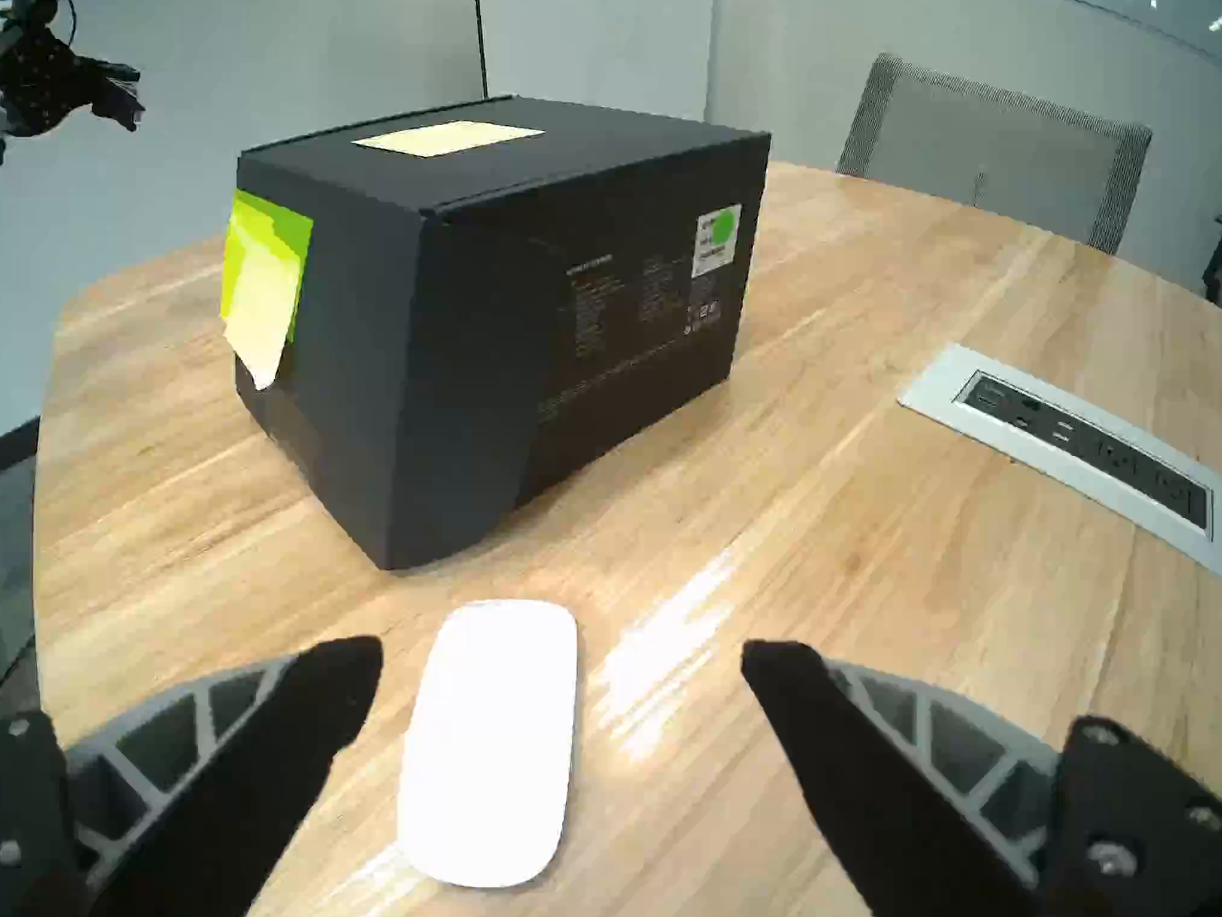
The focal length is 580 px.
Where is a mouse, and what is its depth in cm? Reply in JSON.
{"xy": [489, 749], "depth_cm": 19.6}
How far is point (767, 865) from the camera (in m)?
0.177
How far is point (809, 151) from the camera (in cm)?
239.5
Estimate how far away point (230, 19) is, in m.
1.421
